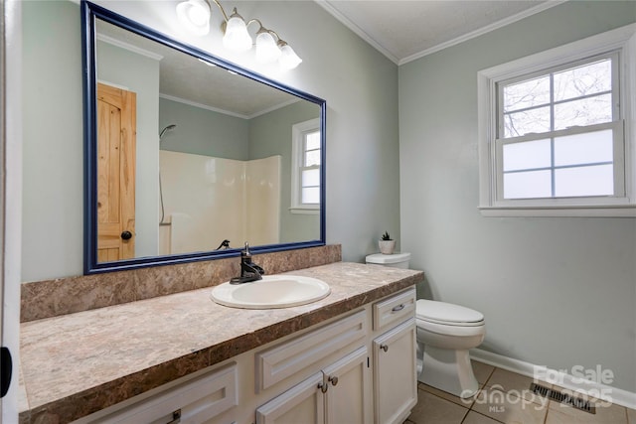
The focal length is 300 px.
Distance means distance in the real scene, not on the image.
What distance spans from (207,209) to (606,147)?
235cm

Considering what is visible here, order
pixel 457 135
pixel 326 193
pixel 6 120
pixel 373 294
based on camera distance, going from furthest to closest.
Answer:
pixel 457 135 > pixel 326 193 > pixel 373 294 > pixel 6 120

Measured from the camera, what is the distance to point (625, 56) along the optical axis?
5.75 feet

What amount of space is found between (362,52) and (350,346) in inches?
81.5

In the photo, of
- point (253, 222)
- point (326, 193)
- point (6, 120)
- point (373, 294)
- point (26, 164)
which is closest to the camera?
point (6, 120)

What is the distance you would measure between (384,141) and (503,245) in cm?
120

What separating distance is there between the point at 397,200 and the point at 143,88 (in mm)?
2071

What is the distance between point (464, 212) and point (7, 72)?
98.1 inches

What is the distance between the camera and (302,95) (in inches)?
70.4

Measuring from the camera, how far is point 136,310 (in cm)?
99

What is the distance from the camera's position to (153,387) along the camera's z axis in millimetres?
625

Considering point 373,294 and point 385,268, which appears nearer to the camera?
point 373,294

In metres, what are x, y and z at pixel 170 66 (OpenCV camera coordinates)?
(-0.63, -0.62, 1.26)

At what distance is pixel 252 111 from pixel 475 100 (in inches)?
68.1

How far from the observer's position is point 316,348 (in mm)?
1024

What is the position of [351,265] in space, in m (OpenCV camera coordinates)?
(0.21, 0.33, 1.85)

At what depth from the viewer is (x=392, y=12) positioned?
2.04m

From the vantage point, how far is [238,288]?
123 cm

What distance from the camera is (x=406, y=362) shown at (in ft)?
4.97

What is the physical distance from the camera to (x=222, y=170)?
143 centimetres

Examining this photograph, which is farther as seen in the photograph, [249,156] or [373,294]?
[249,156]

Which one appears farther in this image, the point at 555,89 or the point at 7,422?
the point at 555,89

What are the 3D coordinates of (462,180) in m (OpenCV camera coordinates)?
(1.13, -0.25, 2.33)
